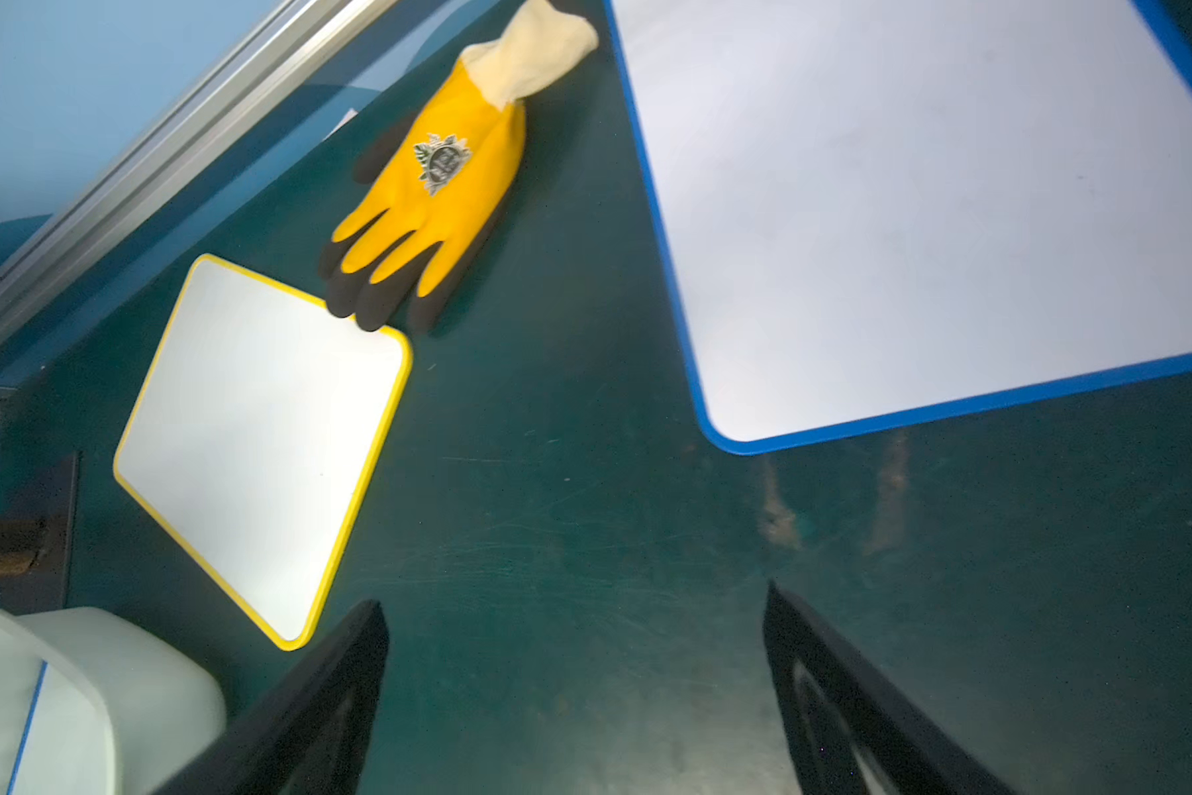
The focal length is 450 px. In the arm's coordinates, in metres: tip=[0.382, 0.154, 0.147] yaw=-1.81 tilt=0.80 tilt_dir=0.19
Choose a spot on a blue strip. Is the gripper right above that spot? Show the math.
Blue strip: pixel (1078, 385)
Where the gripper would land: (677, 558)
Error right in the picture ≈ 0.160 m
Error up in the picture ≈ 0.068 m
Picture right, in the arm's axes = (cos(yaw), sin(yaw)) = (cos(-1.81), sin(-1.81)) = (-0.237, -0.972)
Picture up, in the arm's axes = (-sin(yaw), cos(yaw)) = (0.972, -0.237)
Move = error right * picture right + error up * picture up = 0.160 * (-0.237, -0.972) + 0.068 * (0.972, -0.237) = (0.028, -0.172) m
New position = tip + move = (0.382, 0.154) + (0.028, -0.172) = (0.410, -0.018) m
Distance to move = sqrt(0.028^2 + (-0.172)^2) = 0.174 m
Lined up (within 0.02 m)? 0.174 >= 0.02, so no
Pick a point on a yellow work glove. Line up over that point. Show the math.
Yellow work glove: pixel (416, 230)
Where the gripper would land: (677, 558)
Error right in the picture ≈ -0.156 m
Error up in the picture ≈ 0.188 m
Picture right, in the arm's axes = (cos(yaw), sin(yaw)) = (cos(-1.81), sin(-1.81)) = (-0.237, -0.972)
Picture up, in the arm's axes = (-sin(yaw), cos(yaw)) = (0.972, -0.237)
Move = error right * picture right + error up * picture up = -0.156 * (-0.237, -0.972) + 0.188 * (0.972, -0.237) = (0.220, 0.107) m
New position = tip + move = (0.382, 0.154) + (0.220, 0.107) = (0.602, 0.261) m
Distance to move = sqrt(0.220^2 + 0.107^2) = 0.245 m
Lined up before moving (within 0.02 m)? 0.245 >= 0.02, so no
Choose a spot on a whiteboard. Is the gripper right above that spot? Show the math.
Whiteboard: pixel (270, 393)
Where the gripper would land: (677, 558)
Error right in the picture ≈ -0.314 m
Error up in the picture ≈ 0.102 m
Picture right, in the arm's axes = (cos(yaw), sin(yaw)) = (cos(-1.81), sin(-1.81)) = (-0.237, -0.972)
Picture up, in the arm's axes = (-sin(yaw), cos(yaw)) = (0.972, -0.237)
Move = error right * picture right + error up * picture up = -0.314 * (-0.237, -0.972) + 0.102 * (0.972, -0.237) = (0.174, 0.281) m
New position = tip + move = (0.382, 0.154) + (0.174, 0.281) = (0.556, 0.435) m
Distance to move = sqrt(0.174^2 + 0.281^2) = 0.331 m
Lined up (within 0.02 m)? 0.331 >= 0.02, so no
